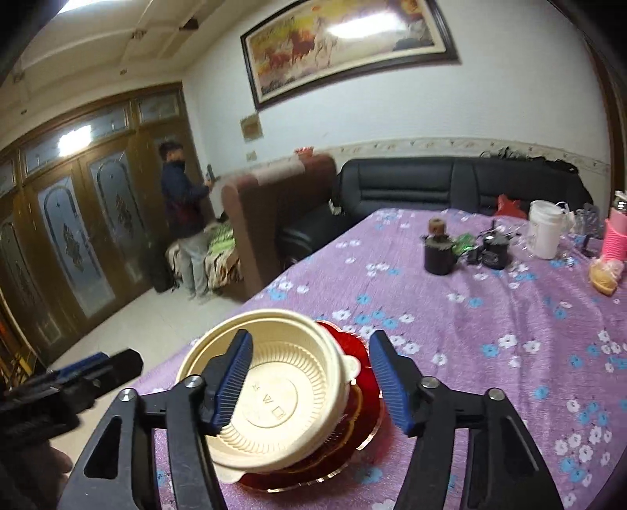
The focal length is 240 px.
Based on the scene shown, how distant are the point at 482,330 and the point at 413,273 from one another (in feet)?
0.592

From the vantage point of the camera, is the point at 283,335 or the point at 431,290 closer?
the point at 283,335

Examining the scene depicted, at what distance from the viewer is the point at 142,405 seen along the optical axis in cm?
5.9

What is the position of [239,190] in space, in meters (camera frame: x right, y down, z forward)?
(-0.396, -0.453, 1.264)

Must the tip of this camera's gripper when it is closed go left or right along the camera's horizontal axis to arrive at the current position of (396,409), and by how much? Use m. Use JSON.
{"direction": "right", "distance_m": 0.028}

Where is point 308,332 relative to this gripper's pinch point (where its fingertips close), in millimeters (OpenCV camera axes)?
(-3, 15, 69)

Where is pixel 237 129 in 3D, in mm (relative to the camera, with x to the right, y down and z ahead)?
(-838, -1636, 2357)

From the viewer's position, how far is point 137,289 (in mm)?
2511

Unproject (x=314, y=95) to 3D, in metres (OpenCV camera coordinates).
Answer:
(0.035, -1.501, 1.666)

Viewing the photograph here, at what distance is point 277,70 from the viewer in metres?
1.673

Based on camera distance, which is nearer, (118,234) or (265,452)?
(265,452)

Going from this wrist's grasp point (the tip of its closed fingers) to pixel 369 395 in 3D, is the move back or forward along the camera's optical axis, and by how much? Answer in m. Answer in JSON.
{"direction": "forward", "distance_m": 0.065}

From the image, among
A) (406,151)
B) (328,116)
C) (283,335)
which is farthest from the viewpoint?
(328,116)

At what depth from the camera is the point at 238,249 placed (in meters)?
1.525

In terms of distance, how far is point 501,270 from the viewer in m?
0.348

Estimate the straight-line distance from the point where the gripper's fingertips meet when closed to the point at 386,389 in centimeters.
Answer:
5.6

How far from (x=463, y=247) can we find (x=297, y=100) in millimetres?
2070

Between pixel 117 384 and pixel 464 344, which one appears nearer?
pixel 117 384

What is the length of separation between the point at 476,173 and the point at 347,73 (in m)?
1.223

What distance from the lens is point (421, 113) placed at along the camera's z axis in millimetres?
1293

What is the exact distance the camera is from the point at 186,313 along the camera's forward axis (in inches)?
75.93

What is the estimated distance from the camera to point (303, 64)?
1522 millimetres

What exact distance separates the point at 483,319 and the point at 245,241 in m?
1.345

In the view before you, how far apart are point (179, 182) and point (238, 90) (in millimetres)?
1379

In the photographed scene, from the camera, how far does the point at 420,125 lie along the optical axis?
1.346m

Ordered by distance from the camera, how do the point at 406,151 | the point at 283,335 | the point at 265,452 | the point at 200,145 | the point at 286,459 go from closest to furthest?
the point at 286,459
the point at 265,452
the point at 283,335
the point at 406,151
the point at 200,145

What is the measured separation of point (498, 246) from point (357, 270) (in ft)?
0.930
